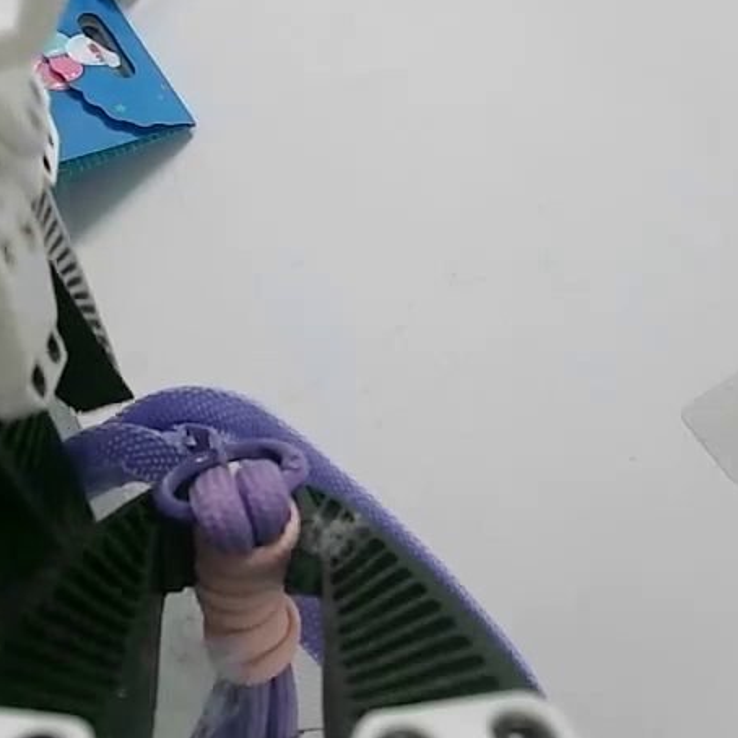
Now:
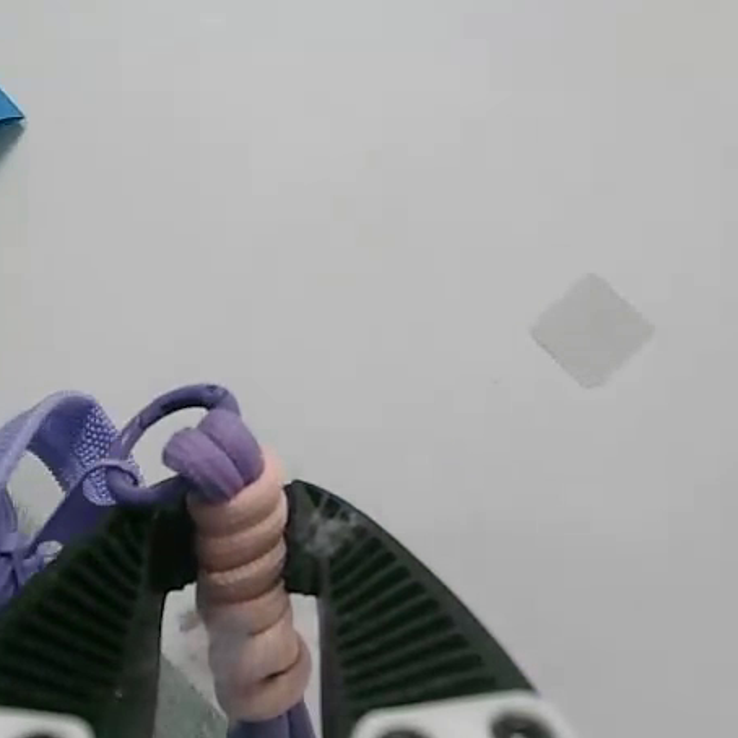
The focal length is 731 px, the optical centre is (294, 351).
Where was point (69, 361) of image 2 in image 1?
[197, 363]
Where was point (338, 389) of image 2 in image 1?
[462, 437]
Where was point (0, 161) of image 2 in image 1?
[166, 164]
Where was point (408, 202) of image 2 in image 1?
[566, 258]
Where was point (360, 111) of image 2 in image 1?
[528, 160]
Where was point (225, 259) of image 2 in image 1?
[366, 288]
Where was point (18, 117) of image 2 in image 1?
[189, 124]
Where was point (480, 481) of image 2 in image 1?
[600, 561]
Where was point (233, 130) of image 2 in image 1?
[394, 163]
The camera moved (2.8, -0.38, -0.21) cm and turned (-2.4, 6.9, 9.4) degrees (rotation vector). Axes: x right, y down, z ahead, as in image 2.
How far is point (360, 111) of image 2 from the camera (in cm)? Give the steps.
Same point in image 1: (528, 160)
Lens distortion: small
Without the rotation = (528, 160) rotated by (2.4, -6.9, -9.4) degrees = (401, 105)
Disparity in x = 401 - 360 = 41 px
Pixels from centre = 401 - 294 = 107 px
Depth = (focal length · move right - pixels from centre · move ahead) / disparity = (731 · 2.8 - 107 · (-0.21)) / 41 = (2046.8 - (-22.47)) / 41 = 2069.27 / 41 = 50.5 cm
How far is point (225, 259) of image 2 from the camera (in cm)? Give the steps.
Same point in image 1: (366, 288)
Lens distortion: small
Without the rotation = (366, 288) rotated by (2.4, -6.9, -9.4) degrees = (264, 254)
Disparity in x = 264 - 225 = 39 px
Pixels from centre = 264 - 294 = -30 px
Depth = (focal length · move right - pixels from centre · move ahead) / disparity = (731 · 2.8 - (-30) · (-0.21)) / 39 = (2046.8 - 6.3) / 39 = 2040.5 / 39 = 52.3 cm
